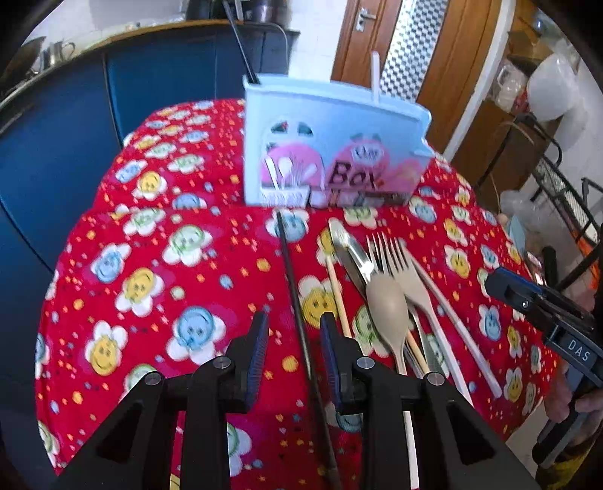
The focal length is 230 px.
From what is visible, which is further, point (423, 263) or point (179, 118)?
point (179, 118)

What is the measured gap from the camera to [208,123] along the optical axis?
30.3 centimetres

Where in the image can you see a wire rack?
(565,203)

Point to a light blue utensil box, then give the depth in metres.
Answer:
[332, 150], 0.170 metres

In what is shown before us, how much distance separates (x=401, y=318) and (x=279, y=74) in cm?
152.9

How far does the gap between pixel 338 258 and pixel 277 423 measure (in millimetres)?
129

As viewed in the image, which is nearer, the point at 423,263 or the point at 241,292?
the point at 241,292

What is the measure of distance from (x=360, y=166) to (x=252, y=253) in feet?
0.388

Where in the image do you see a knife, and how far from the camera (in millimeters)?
[349, 248], 187 millimeters

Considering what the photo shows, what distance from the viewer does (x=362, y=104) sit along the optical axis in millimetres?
138

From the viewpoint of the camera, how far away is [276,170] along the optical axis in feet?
0.586

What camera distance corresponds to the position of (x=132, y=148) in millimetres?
242

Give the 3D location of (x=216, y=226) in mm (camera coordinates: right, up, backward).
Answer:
(-66, 27, -186)

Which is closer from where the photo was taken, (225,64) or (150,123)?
(150,123)

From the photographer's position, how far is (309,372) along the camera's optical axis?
130 millimetres

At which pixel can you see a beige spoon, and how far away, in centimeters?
(388, 305), 15.1 centimeters

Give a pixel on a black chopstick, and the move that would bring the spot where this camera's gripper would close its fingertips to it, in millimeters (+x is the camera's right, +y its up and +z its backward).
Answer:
(297, 308), offset (1, 1, -23)

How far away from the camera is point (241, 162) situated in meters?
0.247

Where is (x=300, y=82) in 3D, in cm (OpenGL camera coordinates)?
(0.4, 16.0, -16.8)

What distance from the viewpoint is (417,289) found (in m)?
0.169

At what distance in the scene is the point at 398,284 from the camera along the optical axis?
0.532 ft

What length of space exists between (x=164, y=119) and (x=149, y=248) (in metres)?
0.299

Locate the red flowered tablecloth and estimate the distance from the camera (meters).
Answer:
(150, 264), 0.156 meters
